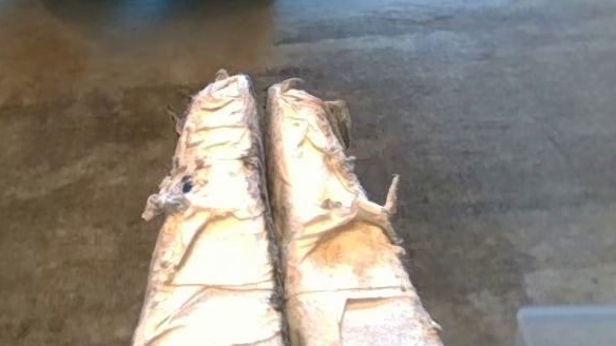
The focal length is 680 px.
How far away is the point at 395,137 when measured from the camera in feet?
3.518

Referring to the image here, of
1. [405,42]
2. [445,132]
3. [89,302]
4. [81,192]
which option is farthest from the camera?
[405,42]

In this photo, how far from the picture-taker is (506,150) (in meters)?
1.064

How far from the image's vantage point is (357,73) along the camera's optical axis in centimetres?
118.2

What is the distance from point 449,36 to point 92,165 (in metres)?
0.681

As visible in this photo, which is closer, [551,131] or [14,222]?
[14,222]

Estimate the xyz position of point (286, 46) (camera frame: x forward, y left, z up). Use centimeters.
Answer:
(123.2, 4.3, 22.9)

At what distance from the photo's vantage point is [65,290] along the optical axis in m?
0.841

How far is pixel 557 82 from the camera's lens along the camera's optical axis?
46.74 inches

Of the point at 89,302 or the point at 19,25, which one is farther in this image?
the point at 19,25

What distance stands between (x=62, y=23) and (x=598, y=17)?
101.4 cm

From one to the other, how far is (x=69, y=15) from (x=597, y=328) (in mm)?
1045

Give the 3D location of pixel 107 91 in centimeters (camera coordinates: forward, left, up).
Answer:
(112.5, 34.6, 14.0)

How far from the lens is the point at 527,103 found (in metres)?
1.143

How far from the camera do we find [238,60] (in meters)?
1.170

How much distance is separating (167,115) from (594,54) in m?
0.743

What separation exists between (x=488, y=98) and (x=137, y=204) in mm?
590

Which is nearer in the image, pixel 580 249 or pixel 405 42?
pixel 580 249

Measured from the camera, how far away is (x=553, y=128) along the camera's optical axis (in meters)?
1.104

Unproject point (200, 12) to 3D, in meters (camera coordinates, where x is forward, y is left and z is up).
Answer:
(1.305, 0.212, 0.316)

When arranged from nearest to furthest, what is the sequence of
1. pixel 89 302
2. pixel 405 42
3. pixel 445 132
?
1. pixel 89 302
2. pixel 445 132
3. pixel 405 42

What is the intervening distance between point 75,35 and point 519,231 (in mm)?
847

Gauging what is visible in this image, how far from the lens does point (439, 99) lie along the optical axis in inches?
44.84
